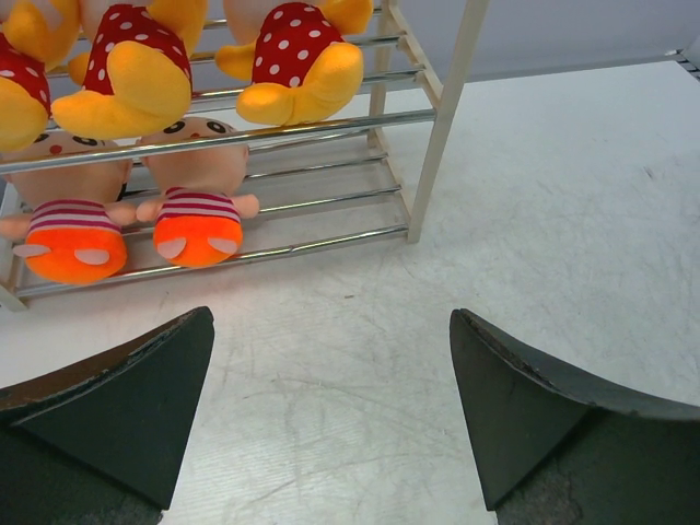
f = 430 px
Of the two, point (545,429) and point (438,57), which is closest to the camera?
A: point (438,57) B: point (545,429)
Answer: B
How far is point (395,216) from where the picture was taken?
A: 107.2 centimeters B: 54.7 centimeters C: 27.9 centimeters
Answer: B
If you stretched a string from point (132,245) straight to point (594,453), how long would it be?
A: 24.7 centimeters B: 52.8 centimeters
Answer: B
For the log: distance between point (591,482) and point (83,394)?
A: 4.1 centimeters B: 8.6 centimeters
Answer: B
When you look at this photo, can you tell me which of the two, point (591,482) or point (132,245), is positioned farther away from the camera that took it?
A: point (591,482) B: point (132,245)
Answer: B
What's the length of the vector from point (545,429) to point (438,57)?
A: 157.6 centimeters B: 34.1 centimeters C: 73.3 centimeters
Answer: C
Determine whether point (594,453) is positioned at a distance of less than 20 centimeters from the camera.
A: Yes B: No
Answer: A
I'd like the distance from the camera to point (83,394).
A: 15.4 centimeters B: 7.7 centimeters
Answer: B
